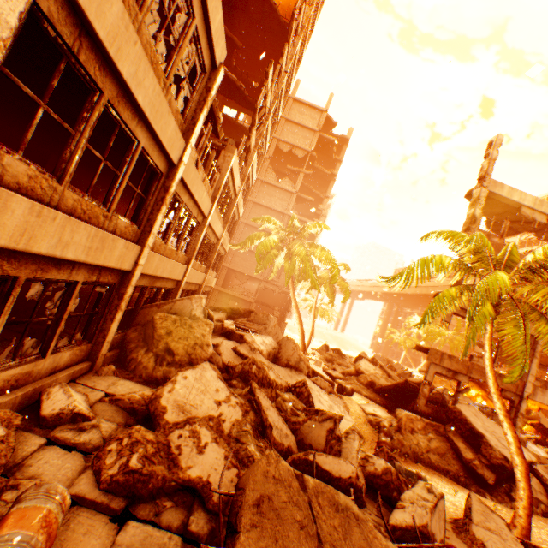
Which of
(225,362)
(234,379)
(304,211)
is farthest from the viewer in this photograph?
(304,211)

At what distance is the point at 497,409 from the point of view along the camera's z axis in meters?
8.35

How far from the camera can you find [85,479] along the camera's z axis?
153 inches

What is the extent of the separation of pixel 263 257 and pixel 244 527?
19.6 metres

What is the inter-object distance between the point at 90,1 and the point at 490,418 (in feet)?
62.6

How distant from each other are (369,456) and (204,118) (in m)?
9.36

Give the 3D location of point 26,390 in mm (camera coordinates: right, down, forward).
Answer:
(-4322, 2038, 4777)

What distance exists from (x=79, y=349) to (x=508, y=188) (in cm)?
1926

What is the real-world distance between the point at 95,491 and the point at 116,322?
406 centimetres

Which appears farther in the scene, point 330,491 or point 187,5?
point 187,5

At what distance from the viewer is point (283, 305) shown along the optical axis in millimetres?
43719

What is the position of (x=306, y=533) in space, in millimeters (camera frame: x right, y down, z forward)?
(384, 3019, 3193)

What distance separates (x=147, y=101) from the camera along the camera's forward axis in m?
5.11

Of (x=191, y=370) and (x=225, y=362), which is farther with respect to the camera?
(x=225, y=362)

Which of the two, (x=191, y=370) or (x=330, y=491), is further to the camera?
(x=191, y=370)

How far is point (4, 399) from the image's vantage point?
437 cm

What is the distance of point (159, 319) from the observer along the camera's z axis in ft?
26.6

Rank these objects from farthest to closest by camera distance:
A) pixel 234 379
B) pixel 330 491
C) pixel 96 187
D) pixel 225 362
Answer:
pixel 96 187, pixel 225 362, pixel 234 379, pixel 330 491

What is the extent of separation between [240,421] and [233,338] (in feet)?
16.9

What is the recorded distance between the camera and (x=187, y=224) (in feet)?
34.5

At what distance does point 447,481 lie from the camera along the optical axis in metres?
9.80

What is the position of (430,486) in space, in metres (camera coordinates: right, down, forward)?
(3.01, 4.10, 5.28)

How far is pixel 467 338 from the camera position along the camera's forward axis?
776 cm
